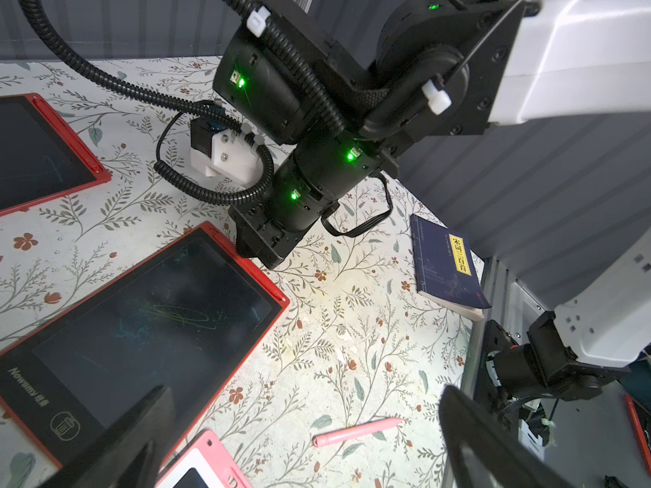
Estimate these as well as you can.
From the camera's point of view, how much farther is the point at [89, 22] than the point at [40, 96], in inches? Approx. 2.8 in
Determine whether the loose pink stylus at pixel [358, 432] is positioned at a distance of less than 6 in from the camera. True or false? False
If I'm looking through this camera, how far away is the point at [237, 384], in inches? Approx. 10.3 in
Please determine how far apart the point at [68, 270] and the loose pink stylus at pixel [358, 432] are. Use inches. Approx. 12.8 in
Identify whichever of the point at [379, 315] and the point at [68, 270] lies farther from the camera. The point at [379, 315]
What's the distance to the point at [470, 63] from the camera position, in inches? Approx. 5.4 in
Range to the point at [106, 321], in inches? Approx. 9.1 in
